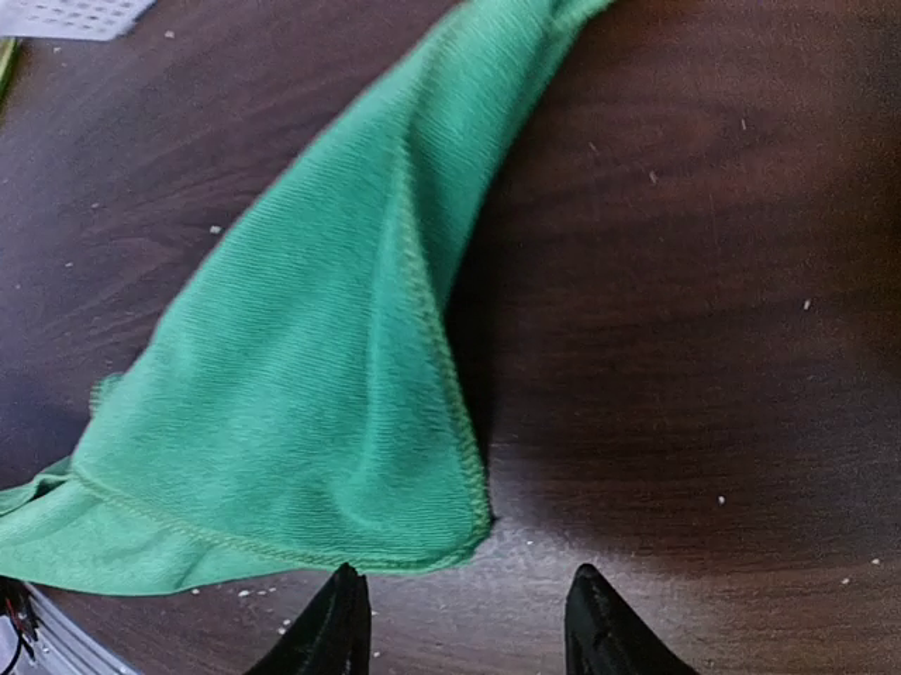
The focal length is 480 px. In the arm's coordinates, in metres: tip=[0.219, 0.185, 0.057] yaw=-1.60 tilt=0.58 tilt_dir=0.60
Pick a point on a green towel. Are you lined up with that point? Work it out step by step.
Green towel: pixel (286, 429)
Spot straight below the gripper: (522, 520)
Gap right in the image ≈ -0.069 m
Gap up in the image ≈ 0.028 m
Image right, in the arm's axes = (cos(yaw), sin(yaw)) = (cos(-1.60), sin(-1.60)) = (-0.029, -1.000)
Image up, in the arm's axes = (-sin(yaw), cos(yaw)) = (1.000, -0.029)
Move = gap right × image right + gap up × image up = -0.069 × (-0.029, -1.000) + 0.028 × (1.000, -0.029) = (0.030, 0.068) m
New position = tip + move = (0.219, 0.185) + (0.030, 0.068) = (0.249, 0.253) m
Length of the move = √(0.030² + 0.068²) = 0.074 m
Lined up (within 0.02 m)? 0.074 ≥ 0.02, so no
